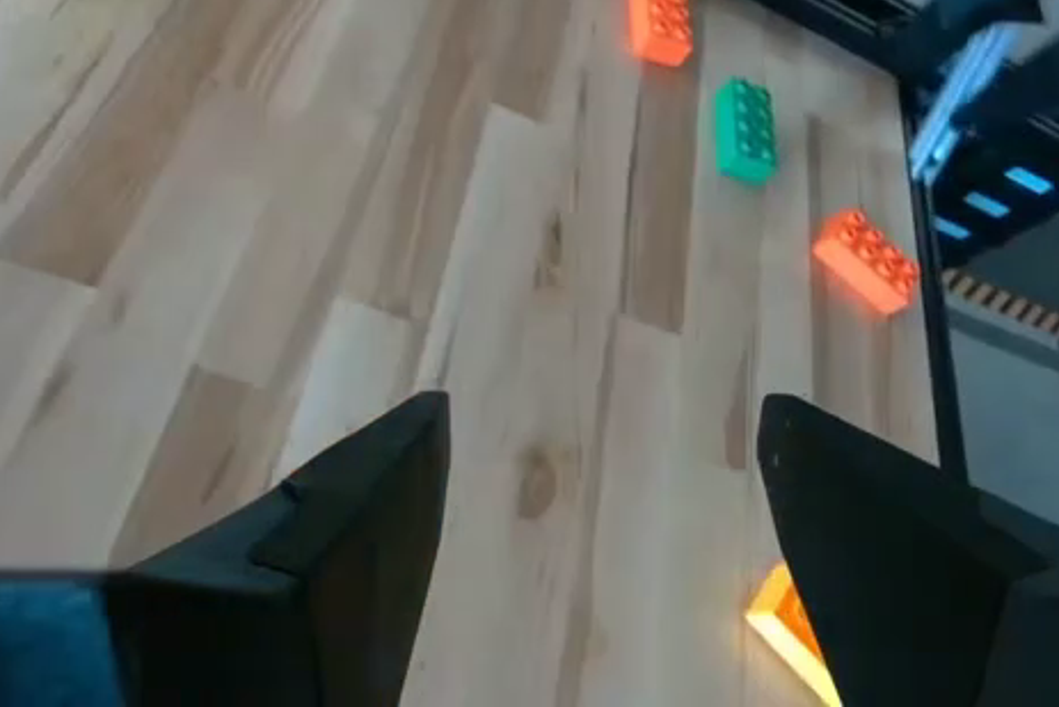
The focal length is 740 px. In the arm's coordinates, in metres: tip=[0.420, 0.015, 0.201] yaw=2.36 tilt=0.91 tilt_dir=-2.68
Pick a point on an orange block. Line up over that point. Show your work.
Orange block: pixel (854, 250)
Spot straight below the gripper: (363, 599)
Offset right in the image ≈ 0.272 m
Offset up in the image ≈ 0.214 m
Image right, in the arm's axes = (cos(yaw), sin(yaw)) = (cos(2.36), sin(2.36)) = (-0.710, 0.704)
Image up, in the arm's axes = (-sin(yaw), cos(yaw)) = (-0.704, -0.710)
Move = offset right · image right + offset up · image up = 0.272 · (-0.710, 0.704) + 0.214 · (-0.704, -0.710) = (-0.344, 0.040) m
Goal = tip + move = (0.420, 0.015) + (-0.344, 0.040) = (0.076, 0.055) m
Length of the move = √((-0.344)² + 0.040²) = 0.346 m
Lined up before the move (within 0.02 m)? 0.346 ≥ 0.02, so no
